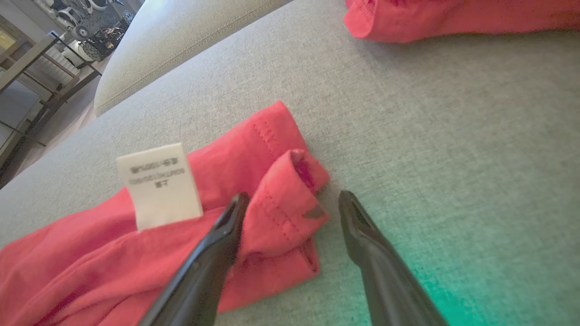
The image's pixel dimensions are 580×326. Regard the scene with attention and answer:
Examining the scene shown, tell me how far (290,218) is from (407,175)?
5.4 centimetres

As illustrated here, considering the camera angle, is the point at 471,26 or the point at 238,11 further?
the point at 238,11

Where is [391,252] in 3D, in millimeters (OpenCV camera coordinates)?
(33, 23, 72)

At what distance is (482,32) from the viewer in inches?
4.25

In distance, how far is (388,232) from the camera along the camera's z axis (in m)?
0.09

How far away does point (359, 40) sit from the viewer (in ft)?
0.49

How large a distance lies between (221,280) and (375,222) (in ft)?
0.21

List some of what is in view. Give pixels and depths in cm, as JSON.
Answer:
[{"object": "rolled red hem", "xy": [290, 204], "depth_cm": 8.4}, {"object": "white label", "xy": [158, 186], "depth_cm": 9.3}]

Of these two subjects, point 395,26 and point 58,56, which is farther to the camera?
point 58,56

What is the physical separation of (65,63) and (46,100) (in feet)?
2.09

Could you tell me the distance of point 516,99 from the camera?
0.09 metres

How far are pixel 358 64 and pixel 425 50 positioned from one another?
3.7 centimetres

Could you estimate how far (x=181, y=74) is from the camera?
253 mm

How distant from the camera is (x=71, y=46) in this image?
95.17 inches

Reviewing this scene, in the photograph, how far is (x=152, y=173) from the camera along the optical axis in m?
0.09

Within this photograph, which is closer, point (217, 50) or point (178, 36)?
point (217, 50)

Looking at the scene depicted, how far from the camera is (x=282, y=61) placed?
172 mm

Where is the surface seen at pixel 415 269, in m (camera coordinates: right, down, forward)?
(0.046, 0.032, 0.081)
